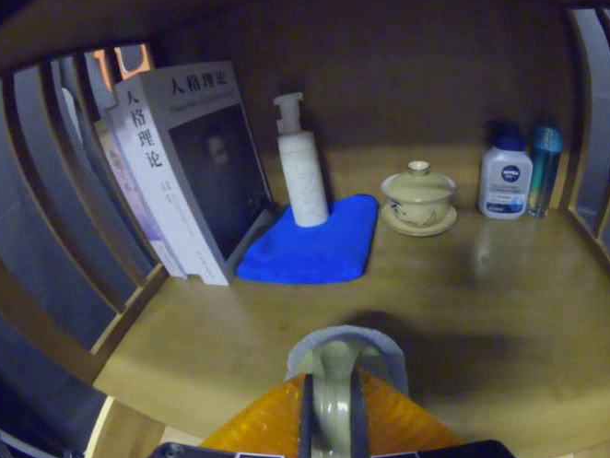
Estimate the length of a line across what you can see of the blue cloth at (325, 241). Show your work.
Physical size ≈ 13.5 cm
Endpoints: (247, 251), (372, 235)
Apparent size = √((372 - 247)² + (251 - 235)²) = 126 px
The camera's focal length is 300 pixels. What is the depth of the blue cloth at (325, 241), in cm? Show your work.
Distance from the camera = focal length · physical size / apparent size = 300 · 13.5 / 126 = 32.1 cm
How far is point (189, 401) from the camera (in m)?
0.193
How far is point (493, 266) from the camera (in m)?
0.271
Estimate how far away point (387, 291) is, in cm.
26.8
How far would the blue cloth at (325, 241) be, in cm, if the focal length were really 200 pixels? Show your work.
Distance from the camera = focal length · physical size / apparent size = 200 · 13.5 / 126 = 21.4 cm
